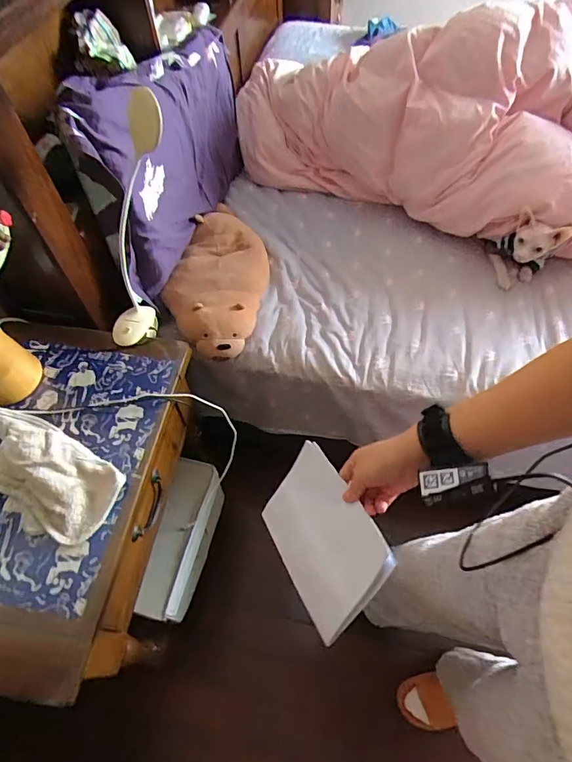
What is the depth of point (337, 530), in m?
0.57
